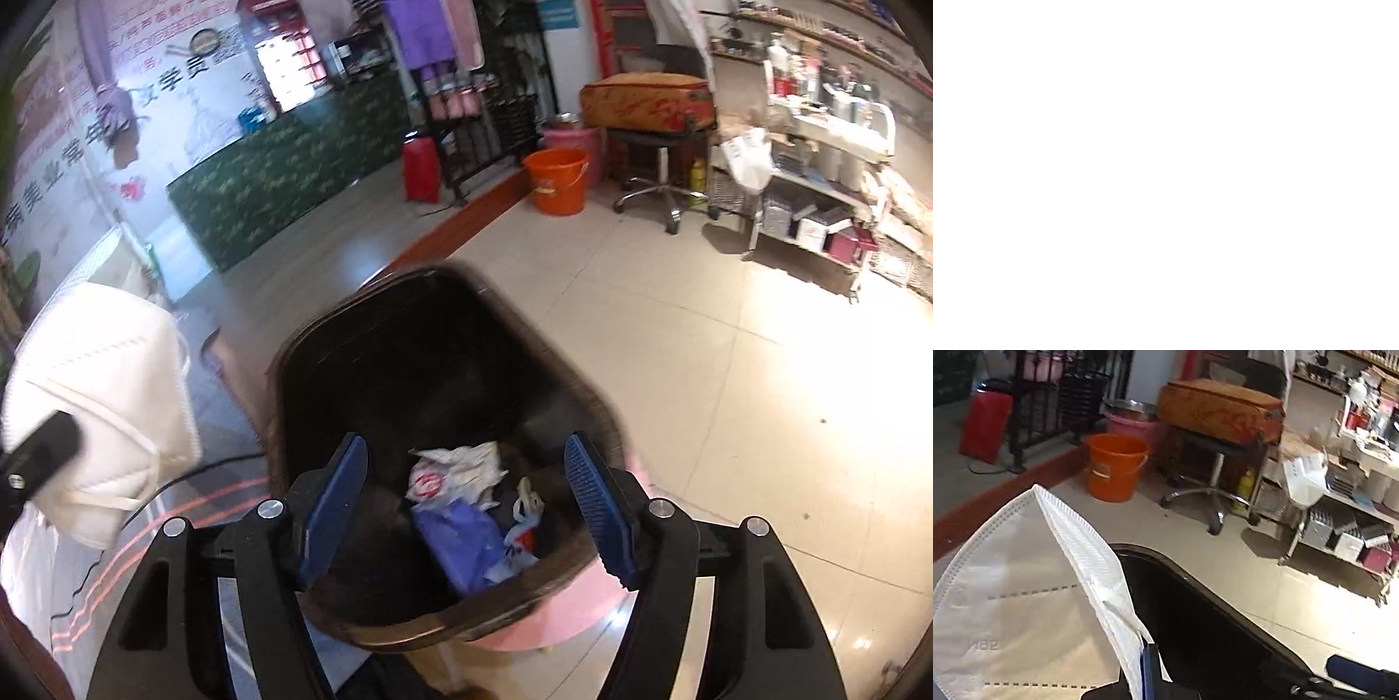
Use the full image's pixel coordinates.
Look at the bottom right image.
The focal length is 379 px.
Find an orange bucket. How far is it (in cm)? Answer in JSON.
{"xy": [1116, 466], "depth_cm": 164.0}
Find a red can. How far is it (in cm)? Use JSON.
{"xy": [985, 424], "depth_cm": 152.6}
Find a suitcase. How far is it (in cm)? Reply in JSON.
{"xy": [1219, 418], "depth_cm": 142.5}
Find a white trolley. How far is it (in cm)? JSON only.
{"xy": [1373, 492], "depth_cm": 140.3}
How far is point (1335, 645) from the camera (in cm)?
119.4
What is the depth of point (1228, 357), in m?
1.689
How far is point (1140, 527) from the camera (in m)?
1.612
